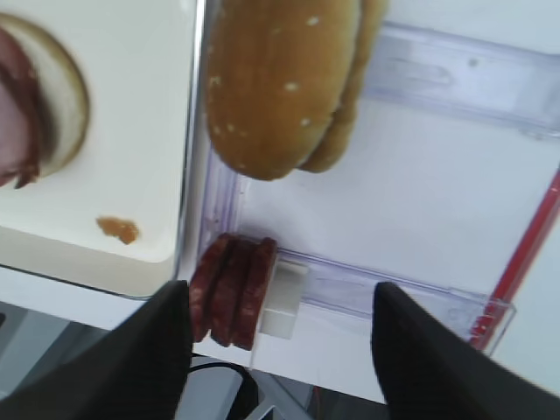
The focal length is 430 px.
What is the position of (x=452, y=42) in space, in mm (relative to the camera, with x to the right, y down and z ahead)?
(75, -68, 191)

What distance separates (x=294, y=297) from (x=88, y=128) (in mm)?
146

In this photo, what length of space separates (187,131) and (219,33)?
0.270 feet

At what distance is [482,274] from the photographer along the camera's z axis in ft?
0.785

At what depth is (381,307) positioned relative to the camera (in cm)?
10.9

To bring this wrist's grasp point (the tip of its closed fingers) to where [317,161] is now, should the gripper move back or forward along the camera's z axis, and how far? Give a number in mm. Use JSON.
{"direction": "forward", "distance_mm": 30}

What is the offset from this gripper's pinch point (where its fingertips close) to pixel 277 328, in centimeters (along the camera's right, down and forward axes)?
(-0.2, 3.5, 10.1)

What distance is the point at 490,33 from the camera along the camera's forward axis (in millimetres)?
187

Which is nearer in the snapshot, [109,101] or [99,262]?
[109,101]

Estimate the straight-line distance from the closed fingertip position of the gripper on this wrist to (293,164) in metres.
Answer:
0.047

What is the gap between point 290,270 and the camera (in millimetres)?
246

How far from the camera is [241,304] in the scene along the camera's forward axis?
0.205 metres

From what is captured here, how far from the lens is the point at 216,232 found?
25.6 cm

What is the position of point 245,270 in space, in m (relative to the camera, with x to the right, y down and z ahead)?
(-0.018, 0.037, 0.211)

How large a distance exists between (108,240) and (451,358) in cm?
23.7

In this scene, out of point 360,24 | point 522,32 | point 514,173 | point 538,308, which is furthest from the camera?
point 538,308

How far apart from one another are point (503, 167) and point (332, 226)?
91 millimetres

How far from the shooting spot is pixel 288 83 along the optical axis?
116mm

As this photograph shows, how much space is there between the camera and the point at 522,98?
0.643 feet

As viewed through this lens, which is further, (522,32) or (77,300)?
(77,300)

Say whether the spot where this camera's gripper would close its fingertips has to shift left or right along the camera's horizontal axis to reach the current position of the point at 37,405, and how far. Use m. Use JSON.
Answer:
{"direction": "left", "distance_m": 0.037}

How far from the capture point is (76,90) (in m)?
0.220

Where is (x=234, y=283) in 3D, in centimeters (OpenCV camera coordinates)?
(-2.3, 4.2, 20.7)

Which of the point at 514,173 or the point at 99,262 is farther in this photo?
the point at 99,262

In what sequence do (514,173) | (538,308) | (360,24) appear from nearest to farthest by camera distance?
(360,24) < (514,173) < (538,308)

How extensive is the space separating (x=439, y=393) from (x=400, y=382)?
0.023 metres

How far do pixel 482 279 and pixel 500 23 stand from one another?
5.29 inches
